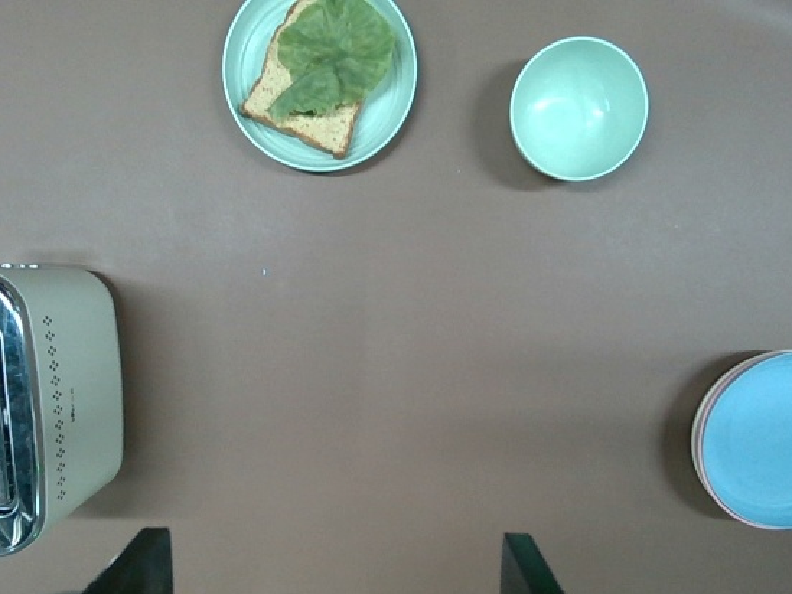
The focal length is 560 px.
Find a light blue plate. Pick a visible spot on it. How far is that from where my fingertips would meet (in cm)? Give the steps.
Where the fingertips would meet: pixel (337, 563), depth ~ 16.4 cm
Light blue plate: pixel (760, 436), depth ~ 62.0 cm
Ahead = object depth - fingertip depth = 62.0 - 16.4 = 45.6 cm
Right of the fingertips ~ 44.5 cm
Down from the fingertips ~ 3.2 cm
Distance = sqrt(ahead**2 + right**2 + down**2) = sqrt(45.6**2 + 44.5**2 + 3.2**2) = 63.8 cm
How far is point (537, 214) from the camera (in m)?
0.604
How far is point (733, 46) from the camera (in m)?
0.579
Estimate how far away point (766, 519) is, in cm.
62.0
